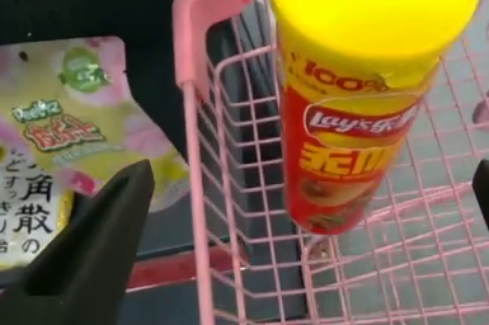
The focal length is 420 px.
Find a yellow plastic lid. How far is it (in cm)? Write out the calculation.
Location: (380, 12)
Endpoints: (278, 22), (468, 22)
Size in pixels = 468 - 278 = 190 px
True size ~ 6.1 cm
Depth = focal length * true size / size in pixels = 420 * 6.1 / 190 = 13.5 cm
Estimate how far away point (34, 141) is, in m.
0.38
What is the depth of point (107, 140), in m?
0.36
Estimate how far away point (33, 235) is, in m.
0.46
